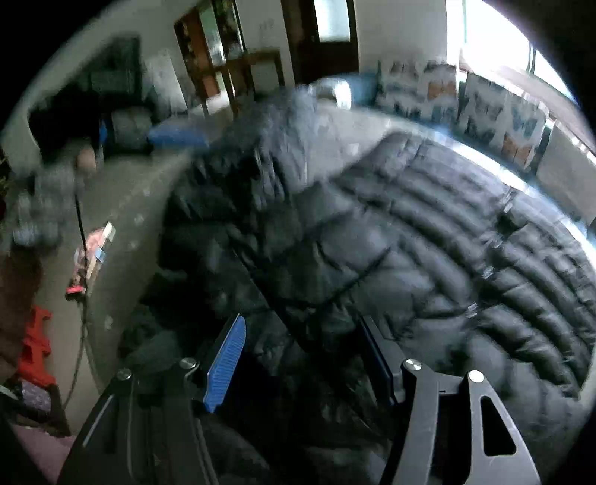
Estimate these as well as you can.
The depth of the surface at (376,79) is 117.4 centimeters.
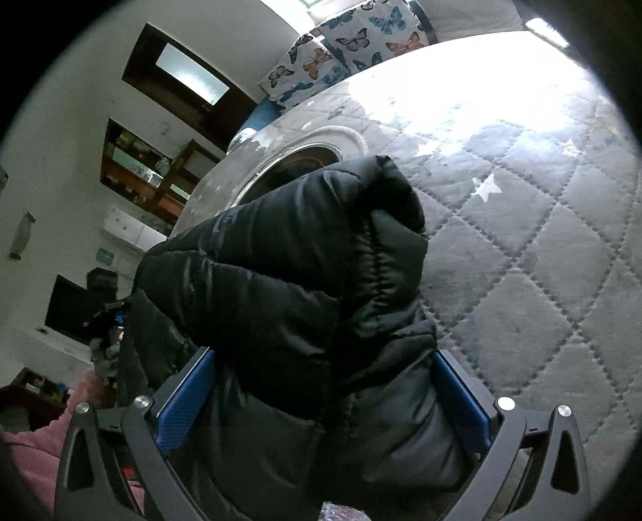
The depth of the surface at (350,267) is 8.9 centimeters.
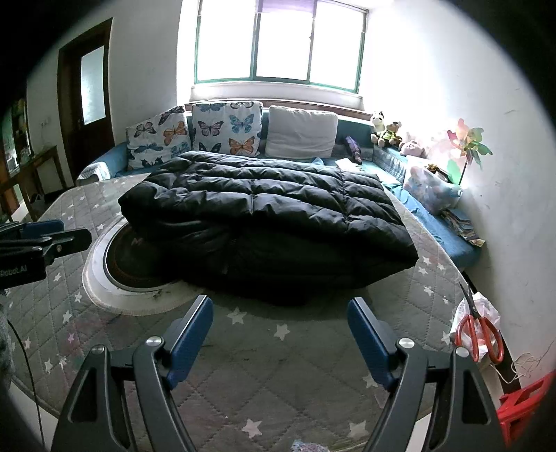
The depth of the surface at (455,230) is 84.2 centimeters.
